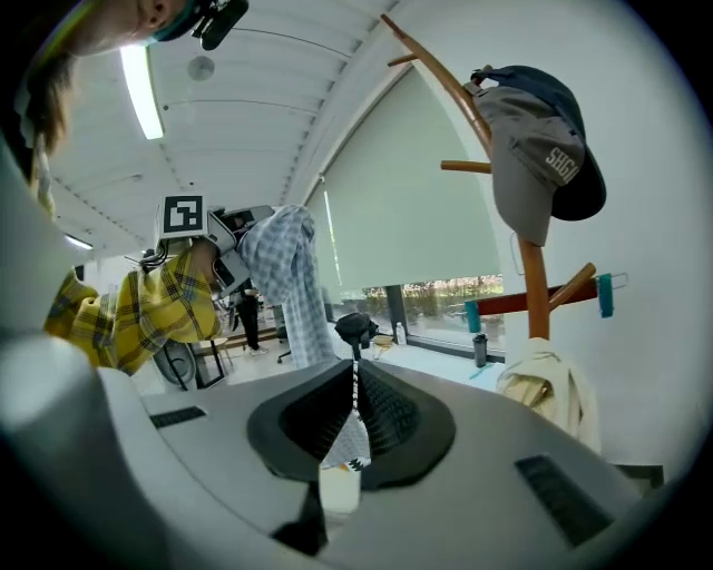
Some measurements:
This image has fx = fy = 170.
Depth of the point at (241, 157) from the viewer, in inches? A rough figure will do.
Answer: approx. 67 in
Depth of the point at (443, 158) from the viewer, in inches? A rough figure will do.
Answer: approx. 32 in
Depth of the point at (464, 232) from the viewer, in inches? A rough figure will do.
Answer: approx. 32 in
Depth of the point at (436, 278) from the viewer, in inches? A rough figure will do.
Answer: approx. 40 in
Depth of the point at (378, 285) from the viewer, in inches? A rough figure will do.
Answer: approx. 59 in
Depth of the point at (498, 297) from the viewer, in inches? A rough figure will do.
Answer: approx. 9 in
